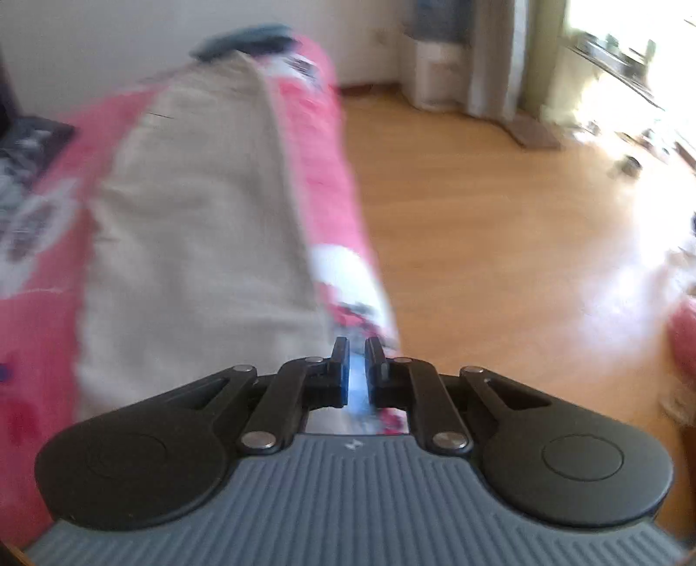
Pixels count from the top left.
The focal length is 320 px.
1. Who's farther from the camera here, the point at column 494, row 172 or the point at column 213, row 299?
The point at column 494, row 172.
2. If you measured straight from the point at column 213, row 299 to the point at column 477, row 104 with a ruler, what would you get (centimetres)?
About 151.0 cm.
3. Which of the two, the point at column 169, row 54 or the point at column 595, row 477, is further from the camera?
The point at column 169, row 54.
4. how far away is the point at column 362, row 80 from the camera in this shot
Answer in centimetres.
About 150.3 cm.
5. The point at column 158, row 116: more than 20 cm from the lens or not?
Yep.
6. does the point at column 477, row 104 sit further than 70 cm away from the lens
Yep.
